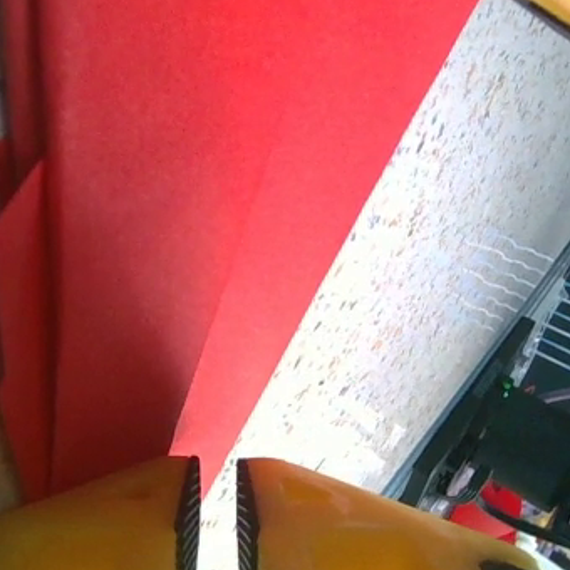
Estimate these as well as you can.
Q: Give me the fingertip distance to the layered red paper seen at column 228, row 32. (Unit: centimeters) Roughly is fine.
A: I estimate 6 cm.
